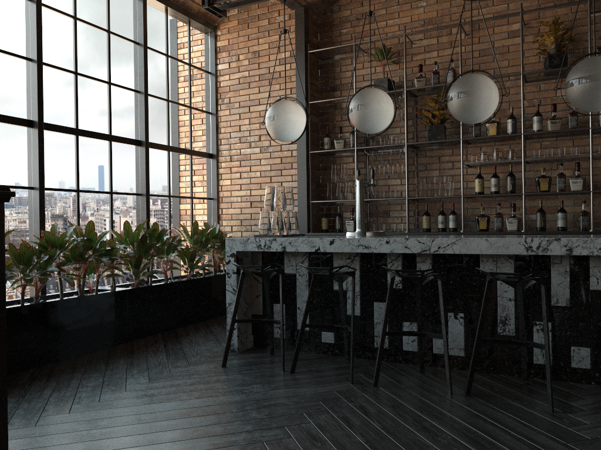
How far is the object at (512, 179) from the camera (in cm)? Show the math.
Edge pixels: (511, 164), (511, 193)
Actual span ≈ 28.6 cm
Span in pixels = 193 - 164 = 29 px
Focal length ≈ 520 px
Depth = focal length * actual span / span in pixels = 520 * 28.6 / 29 = 512.8 cm
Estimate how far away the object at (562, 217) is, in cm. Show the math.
Edge pixels: (562, 199), (562, 231)
Actual span ≈ 29.9 cm
Span in pixels = 231 - 199 = 32 px
Depth = focal length * actual span / span in pixels = 520 * 29.9 / 32 = 485.9 cm
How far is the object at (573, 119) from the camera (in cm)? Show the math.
Edge pixels: (574, 107), (574, 128)
Actual span ≈ 20.5 cm
Span in pixels = 128 - 107 = 21 px
Depth = focal length * actual span / span in pixels = 520 * 20.5 / 21 = 507.6 cm
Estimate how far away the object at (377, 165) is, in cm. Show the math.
Edge pixels: (378, 154), (377, 175)
Actual span ≈ 23.9 cm
Span in pixels = sqrt((378 - 377)^2 + (175 - 154)^2) = 21 px
Depth = focal length * actual span / span in pixels = 520 * 23.9 / 21 = 591.8 cm
